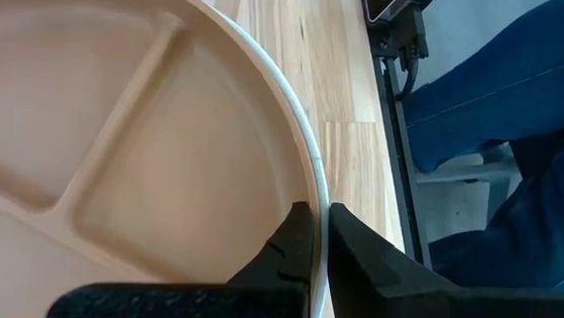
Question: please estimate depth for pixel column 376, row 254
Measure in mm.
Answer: 70 mm

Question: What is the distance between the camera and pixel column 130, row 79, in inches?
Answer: 5.4 in

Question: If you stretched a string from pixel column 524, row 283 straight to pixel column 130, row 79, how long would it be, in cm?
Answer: 61.6 cm

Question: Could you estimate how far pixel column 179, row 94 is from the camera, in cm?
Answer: 13.5 cm

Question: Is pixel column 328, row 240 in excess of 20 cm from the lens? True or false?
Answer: False

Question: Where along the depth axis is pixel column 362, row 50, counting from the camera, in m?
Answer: 0.260 m

